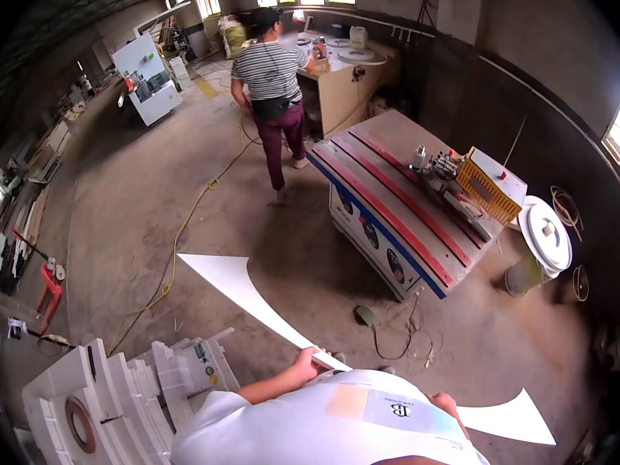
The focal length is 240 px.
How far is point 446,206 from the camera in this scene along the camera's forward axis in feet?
3.142

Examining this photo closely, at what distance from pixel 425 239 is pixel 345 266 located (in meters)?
0.952

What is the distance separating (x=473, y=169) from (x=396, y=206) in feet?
1.248

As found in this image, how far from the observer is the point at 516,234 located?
162.1 centimetres

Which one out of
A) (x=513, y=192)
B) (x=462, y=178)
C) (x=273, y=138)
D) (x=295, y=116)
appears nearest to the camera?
(x=513, y=192)

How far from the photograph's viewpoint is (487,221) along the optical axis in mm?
894

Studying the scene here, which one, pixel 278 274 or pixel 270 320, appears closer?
pixel 270 320

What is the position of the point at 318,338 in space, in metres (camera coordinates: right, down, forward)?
(0.058, 0.693, 1.454)

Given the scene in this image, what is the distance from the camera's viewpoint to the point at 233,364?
133.1 centimetres

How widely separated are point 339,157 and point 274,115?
0.601 m

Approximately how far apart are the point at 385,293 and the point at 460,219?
0.886m

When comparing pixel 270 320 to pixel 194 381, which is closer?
pixel 270 320

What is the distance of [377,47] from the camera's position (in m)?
1.843

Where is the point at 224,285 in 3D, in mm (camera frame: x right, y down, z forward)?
(-349, 214, 908)

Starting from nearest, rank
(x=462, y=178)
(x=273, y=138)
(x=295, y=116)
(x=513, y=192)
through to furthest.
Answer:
(x=513, y=192), (x=462, y=178), (x=295, y=116), (x=273, y=138)

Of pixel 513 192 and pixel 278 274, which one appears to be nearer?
pixel 513 192

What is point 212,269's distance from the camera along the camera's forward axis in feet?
3.292

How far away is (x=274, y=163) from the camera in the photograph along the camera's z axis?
70.37 inches

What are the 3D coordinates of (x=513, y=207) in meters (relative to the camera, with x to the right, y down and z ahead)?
(0.774, -0.097, 0.654)

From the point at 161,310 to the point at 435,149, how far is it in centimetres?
228.7

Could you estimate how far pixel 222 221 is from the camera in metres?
2.006

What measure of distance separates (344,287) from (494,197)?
1214 millimetres

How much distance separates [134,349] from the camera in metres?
1.436
